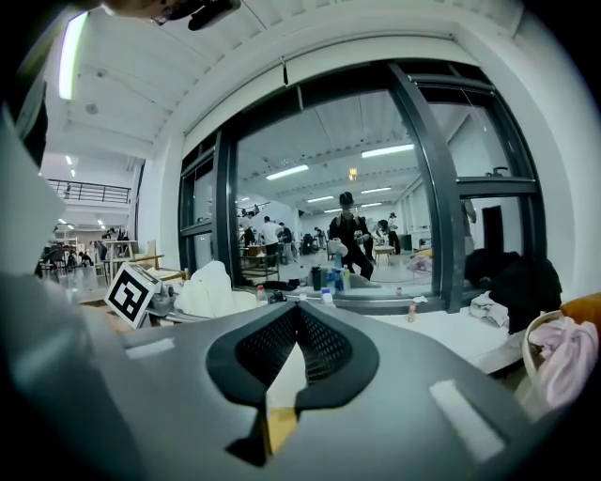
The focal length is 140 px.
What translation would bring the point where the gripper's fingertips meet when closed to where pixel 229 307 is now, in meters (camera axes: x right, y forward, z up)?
(-0.109, 0.102, -0.066)

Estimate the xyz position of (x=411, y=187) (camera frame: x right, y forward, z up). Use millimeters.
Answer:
(3779, 3909, 1636)

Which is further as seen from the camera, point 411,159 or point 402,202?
point 402,202

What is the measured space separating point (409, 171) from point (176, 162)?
5.907 metres

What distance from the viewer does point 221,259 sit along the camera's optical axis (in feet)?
3.909

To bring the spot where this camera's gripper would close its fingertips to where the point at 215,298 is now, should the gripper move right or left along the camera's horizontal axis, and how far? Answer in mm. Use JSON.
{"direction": "left", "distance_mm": 131}

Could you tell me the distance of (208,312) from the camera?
18.1 cm

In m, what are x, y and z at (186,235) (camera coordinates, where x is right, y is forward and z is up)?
(-1.438, 1.538, 0.010)

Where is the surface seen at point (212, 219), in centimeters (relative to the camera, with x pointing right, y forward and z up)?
(-80.1, 119.6, 15.5)

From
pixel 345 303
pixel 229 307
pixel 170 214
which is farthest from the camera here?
pixel 170 214

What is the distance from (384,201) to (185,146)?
17.456 feet

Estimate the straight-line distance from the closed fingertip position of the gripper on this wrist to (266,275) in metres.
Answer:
1.652

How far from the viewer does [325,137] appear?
258.4 cm

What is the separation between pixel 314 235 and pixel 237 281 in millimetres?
3434

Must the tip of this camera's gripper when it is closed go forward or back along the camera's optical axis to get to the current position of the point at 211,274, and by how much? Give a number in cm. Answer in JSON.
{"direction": "forward", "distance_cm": 12.6}

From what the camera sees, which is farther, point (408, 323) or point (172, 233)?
point (172, 233)

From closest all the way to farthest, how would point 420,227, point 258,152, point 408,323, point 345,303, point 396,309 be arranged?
1. point 408,323
2. point 396,309
3. point 345,303
4. point 258,152
5. point 420,227

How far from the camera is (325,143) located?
2772mm

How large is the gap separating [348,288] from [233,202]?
1362 mm

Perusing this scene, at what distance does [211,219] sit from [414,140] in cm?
173.3

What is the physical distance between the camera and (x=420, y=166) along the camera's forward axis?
70.9cm

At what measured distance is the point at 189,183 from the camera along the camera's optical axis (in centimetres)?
165.8

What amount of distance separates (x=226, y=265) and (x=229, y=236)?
0.915ft

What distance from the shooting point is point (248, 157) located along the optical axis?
3.040 metres

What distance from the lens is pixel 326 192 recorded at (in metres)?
4.390

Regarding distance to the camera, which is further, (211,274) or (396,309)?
(396,309)

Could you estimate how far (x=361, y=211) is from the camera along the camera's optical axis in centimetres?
452.0
